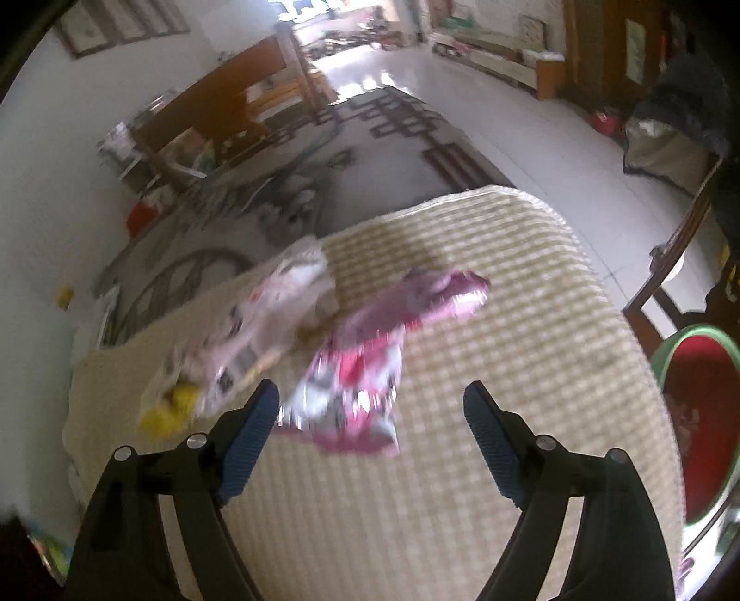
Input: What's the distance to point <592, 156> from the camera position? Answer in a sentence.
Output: The distance from the camera to point <592, 156> is 43.2 inches.
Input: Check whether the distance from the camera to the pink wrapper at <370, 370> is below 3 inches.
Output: nope
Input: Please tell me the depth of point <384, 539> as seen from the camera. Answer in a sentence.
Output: The depth of point <384, 539> is 5.4 inches.
